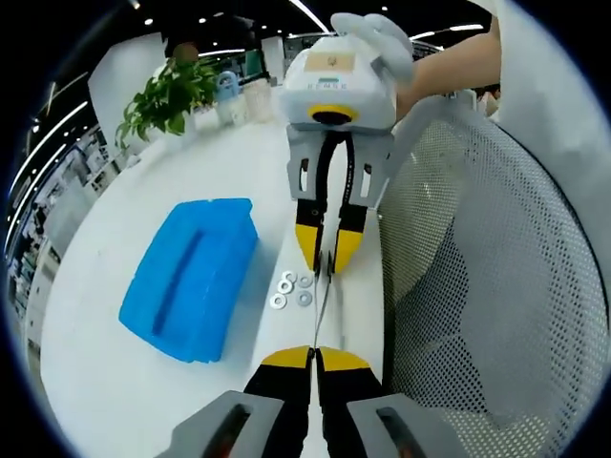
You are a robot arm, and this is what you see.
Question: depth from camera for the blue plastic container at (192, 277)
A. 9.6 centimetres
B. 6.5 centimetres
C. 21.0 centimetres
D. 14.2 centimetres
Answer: C

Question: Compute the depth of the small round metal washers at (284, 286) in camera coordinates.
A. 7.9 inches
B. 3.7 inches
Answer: A

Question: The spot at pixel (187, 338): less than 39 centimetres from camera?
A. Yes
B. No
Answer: A

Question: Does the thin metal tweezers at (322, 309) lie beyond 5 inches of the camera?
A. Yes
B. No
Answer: A

